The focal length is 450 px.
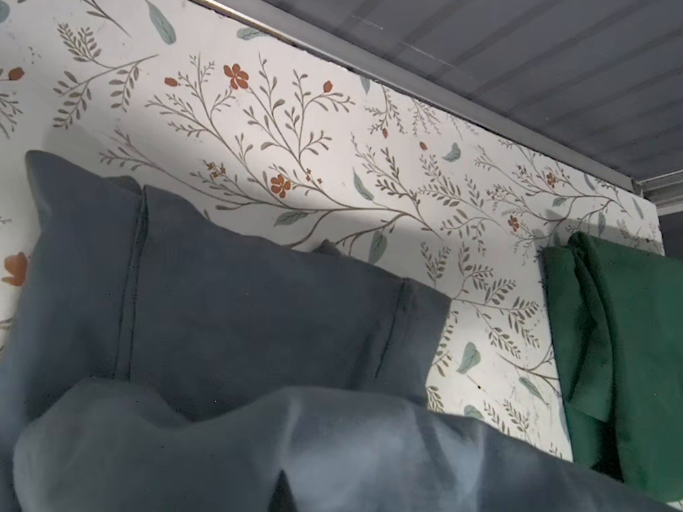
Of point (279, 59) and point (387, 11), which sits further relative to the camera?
point (387, 11)

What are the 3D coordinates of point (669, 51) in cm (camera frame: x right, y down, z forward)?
(27.3, -16.6, 45.3)

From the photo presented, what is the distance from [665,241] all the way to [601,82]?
1.086 feet

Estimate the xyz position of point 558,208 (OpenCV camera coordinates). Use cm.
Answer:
(21.6, -4.7, 52.9)

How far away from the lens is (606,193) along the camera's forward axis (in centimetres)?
60.2

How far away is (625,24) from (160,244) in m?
0.408

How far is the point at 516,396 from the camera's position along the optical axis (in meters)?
0.427

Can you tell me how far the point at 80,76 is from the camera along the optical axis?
0.231 m

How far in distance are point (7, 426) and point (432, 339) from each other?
25.6 centimetres

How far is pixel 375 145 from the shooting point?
373 mm

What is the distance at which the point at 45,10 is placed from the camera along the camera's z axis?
22.4 centimetres

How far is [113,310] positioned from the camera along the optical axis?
20.0 centimetres

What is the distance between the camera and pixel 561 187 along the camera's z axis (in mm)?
542

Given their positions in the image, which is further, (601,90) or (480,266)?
(601,90)

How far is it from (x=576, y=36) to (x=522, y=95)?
8.3cm

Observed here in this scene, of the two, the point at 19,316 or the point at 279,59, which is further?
the point at 279,59

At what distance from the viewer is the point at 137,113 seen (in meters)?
0.249
